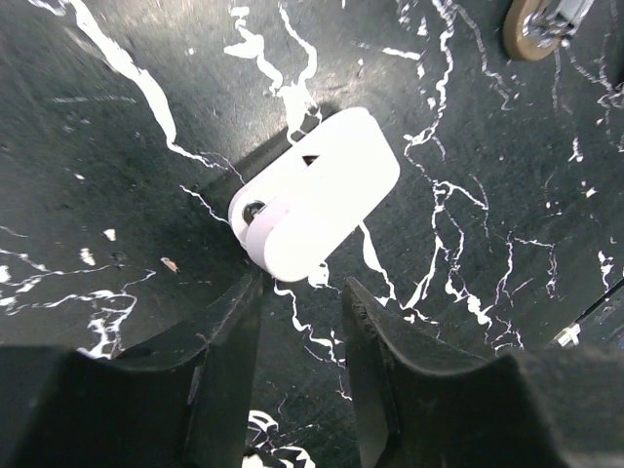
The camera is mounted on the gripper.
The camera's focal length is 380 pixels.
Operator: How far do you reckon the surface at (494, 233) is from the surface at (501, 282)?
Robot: Somewhere around 3.7 cm.
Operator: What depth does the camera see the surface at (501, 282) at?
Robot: Its depth is about 22.8 cm.
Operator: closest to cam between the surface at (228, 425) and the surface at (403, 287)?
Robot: The surface at (228, 425) is the nearer one.
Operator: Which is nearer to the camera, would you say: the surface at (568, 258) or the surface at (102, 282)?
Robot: The surface at (102, 282) is nearer the lens.
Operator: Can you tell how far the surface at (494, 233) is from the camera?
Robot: Close to 20.9 cm.
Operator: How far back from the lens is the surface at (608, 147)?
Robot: Looks like 21.7 cm.
